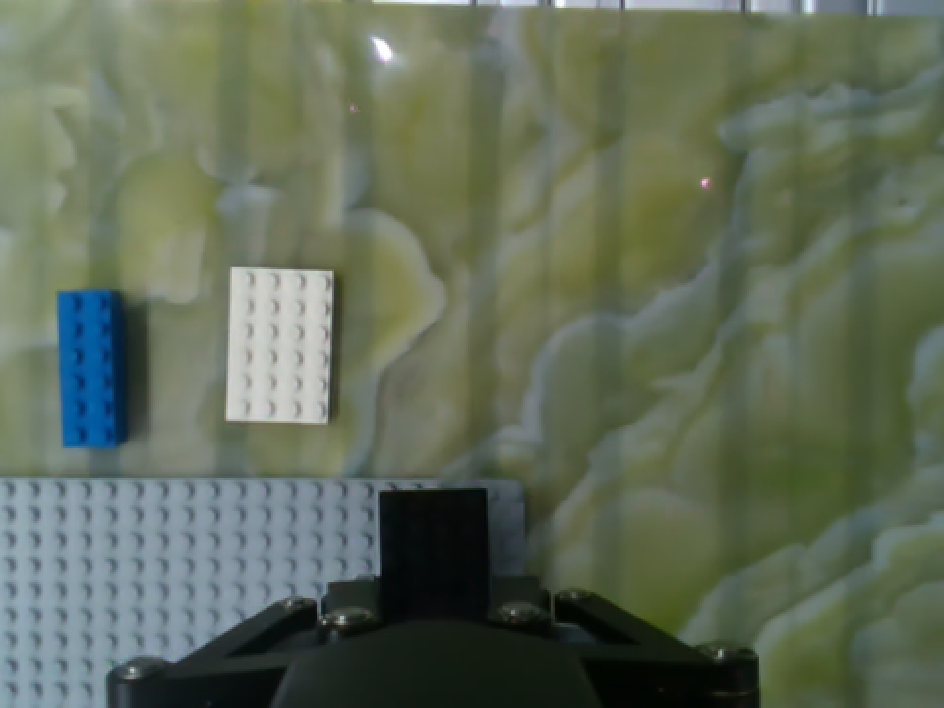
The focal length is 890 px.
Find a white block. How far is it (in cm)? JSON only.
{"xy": [280, 297], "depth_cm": 27.7}
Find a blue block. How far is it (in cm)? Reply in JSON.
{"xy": [87, 307], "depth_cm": 27.0}
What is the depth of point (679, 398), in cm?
28.2
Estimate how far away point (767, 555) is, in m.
0.284
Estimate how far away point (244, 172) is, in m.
0.280
